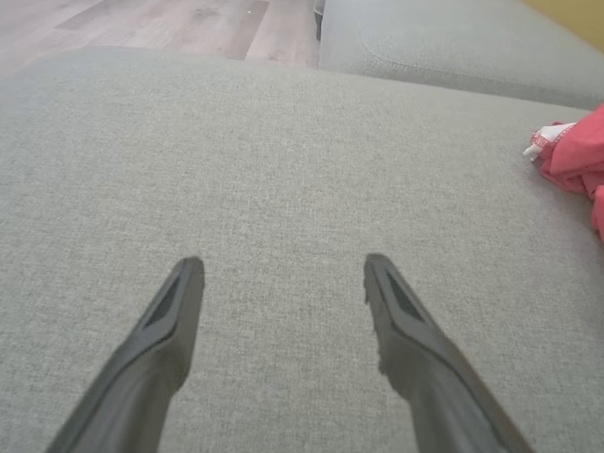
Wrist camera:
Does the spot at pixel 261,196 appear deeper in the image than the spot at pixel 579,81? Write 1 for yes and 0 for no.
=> 0
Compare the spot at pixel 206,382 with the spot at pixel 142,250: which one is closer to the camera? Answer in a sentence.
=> Between the spot at pixel 206,382 and the spot at pixel 142,250, the one that comes first in depth is the spot at pixel 206,382.
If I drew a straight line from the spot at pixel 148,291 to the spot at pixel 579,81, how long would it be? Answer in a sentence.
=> Taking depth into account, the spot at pixel 148,291 and the spot at pixel 579,81 are 30.4 inches apart.
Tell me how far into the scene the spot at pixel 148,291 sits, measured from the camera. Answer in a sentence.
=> The spot at pixel 148,291 is at a depth of 7.8 inches.
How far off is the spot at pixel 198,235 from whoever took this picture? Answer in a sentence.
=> The spot at pixel 198,235 lies at roughly 9.0 inches from the camera.
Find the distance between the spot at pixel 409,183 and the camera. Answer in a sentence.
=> The camera is separated from the spot at pixel 409,183 by 11.4 inches.
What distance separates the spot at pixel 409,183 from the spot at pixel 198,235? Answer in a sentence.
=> The distance from the spot at pixel 409,183 to the spot at pixel 198,235 is 5.9 inches.
